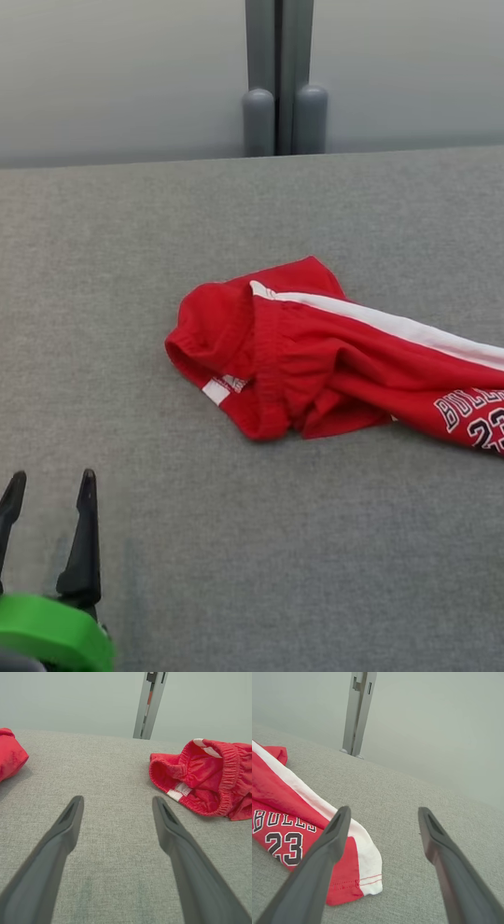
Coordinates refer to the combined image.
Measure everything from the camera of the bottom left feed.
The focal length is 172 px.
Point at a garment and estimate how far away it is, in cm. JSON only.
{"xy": [224, 780], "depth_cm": 19.9}
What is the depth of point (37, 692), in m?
0.587
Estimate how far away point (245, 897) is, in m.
0.160
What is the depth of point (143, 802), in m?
0.234
